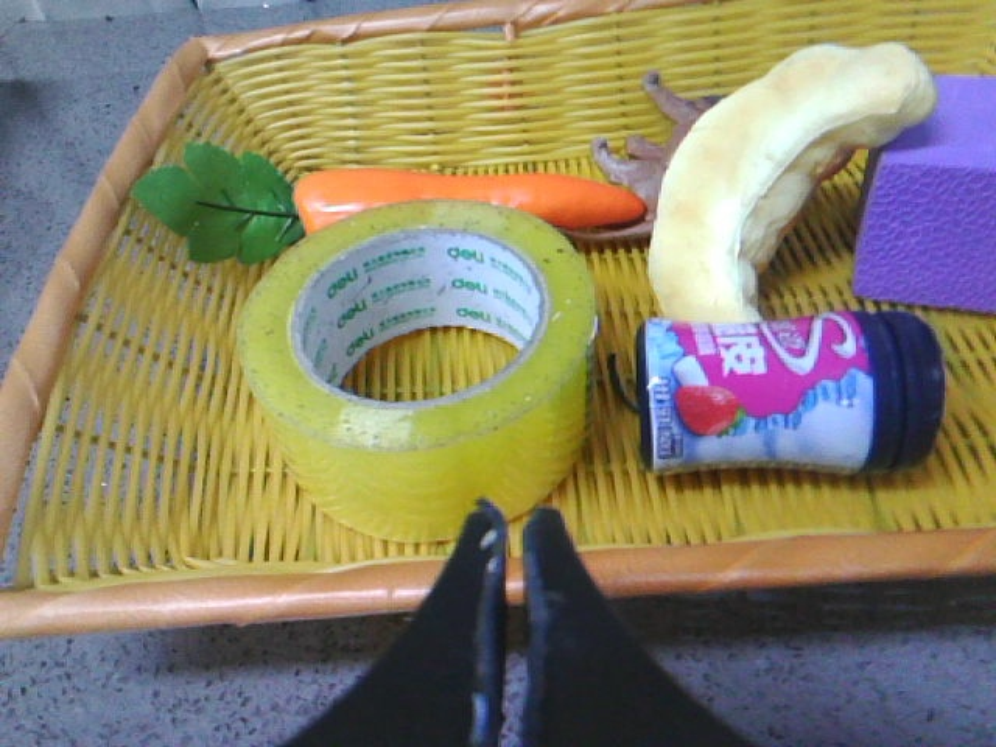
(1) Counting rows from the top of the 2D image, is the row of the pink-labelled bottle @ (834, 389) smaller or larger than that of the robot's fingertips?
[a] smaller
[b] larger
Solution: a
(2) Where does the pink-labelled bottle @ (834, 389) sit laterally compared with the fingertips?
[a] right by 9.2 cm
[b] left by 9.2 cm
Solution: a
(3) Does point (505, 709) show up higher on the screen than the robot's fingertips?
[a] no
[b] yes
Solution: a
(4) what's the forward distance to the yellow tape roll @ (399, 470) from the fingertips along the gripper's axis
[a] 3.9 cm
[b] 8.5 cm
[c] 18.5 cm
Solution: b
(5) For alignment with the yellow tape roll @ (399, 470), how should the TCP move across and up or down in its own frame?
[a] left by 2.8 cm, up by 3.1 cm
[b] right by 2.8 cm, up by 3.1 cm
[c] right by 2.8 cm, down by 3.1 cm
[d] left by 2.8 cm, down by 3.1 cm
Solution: d
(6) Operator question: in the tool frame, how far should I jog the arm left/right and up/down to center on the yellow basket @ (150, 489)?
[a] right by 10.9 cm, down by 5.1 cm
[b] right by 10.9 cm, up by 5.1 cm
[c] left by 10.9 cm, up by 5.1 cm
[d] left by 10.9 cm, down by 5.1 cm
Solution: d
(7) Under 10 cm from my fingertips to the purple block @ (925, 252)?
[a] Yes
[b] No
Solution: b
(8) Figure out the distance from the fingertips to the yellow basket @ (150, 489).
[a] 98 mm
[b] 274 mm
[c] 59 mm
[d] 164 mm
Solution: d
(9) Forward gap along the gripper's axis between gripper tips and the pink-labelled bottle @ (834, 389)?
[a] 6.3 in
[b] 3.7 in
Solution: b
